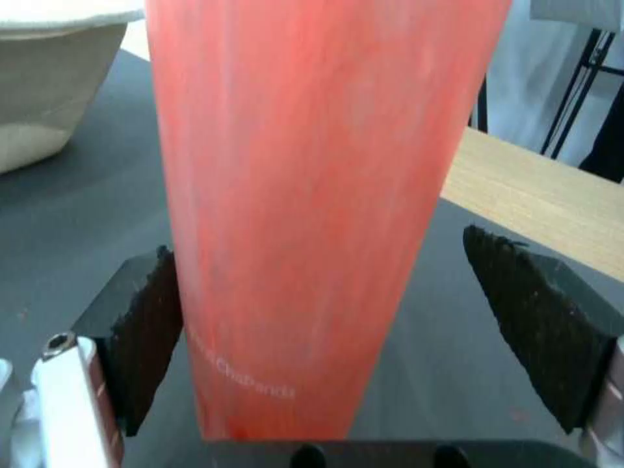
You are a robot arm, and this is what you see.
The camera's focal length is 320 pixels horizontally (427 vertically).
How far from the camera would you say the spot at pixel (433, 387) is?
[A] 4.2 cm [B] 7.3 cm [C] 21.5 cm [D] 12.5 cm
[D]
What depth does the camera see the spot at pixel (82, 73) at?
[A] 8.2 cm [B] 33.9 cm [C] 16.6 cm
[C]
Please report the distance between the lens and the spot at pixel (539, 78).
[A] 183.3 cm [B] 398.8 cm
[A]
